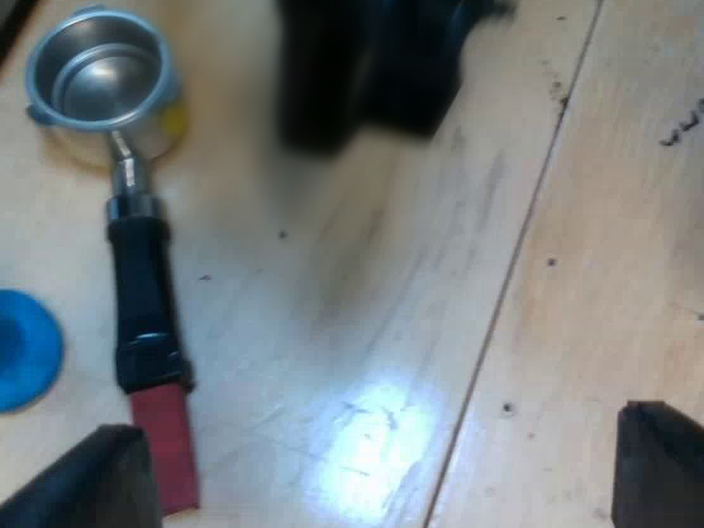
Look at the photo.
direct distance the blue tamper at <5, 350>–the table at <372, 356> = 14.3 cm.
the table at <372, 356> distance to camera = 32.6 cm.
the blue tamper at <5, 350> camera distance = 29.2 cm.
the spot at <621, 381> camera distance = 32.6 cm.
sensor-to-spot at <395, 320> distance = 33.2 cm.
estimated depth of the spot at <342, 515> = 30.4 cm.
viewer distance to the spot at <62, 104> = 33.2 cm.
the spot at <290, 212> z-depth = 34.6 cm.
